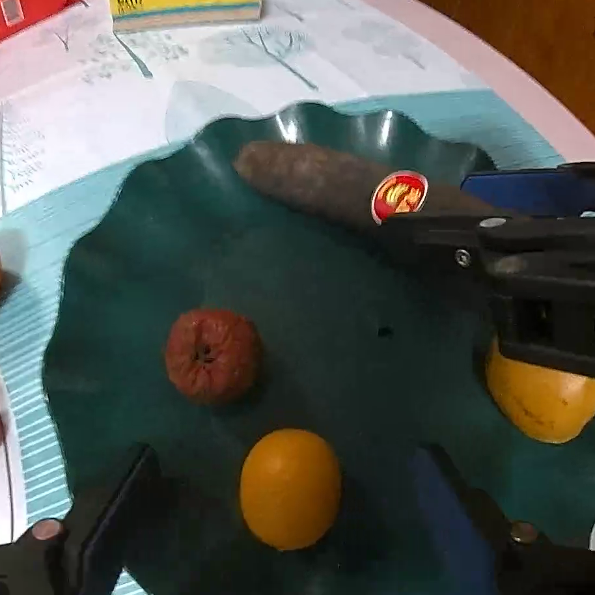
The camera is separated from the blackened banana by 14.8 cm.
A gripper closing on the wrinkled dark red fruit @ [212, 355] needs an opening of about 3.0 cm.
The nearer to the camera, of the wrinkled dark red fruit @ [212, 355] and the yellow-orange fruit @ [289, 489], is the yellow-orange fruit.
Looking at the dark green wavy dish and the sticker, the one further back is the dark green wavy dish.
